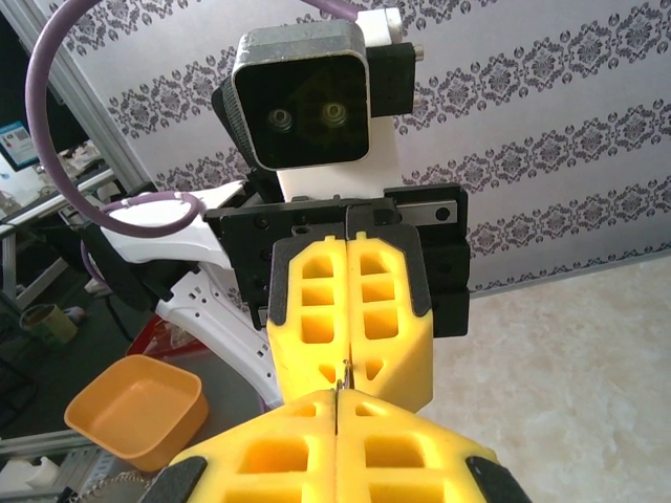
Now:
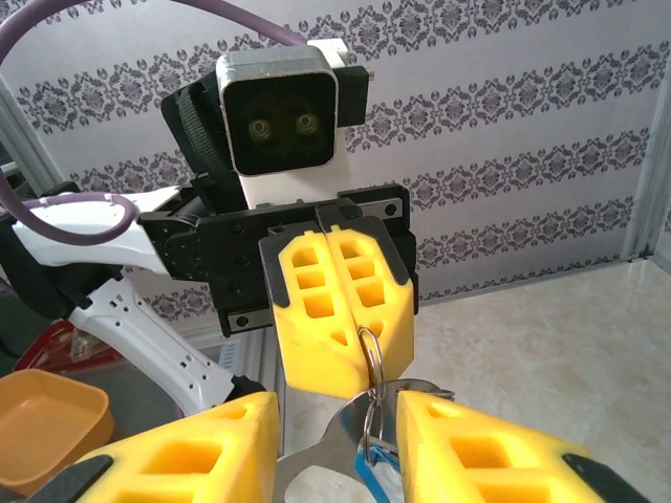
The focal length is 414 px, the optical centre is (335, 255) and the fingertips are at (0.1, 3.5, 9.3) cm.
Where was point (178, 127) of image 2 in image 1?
[226, 120]
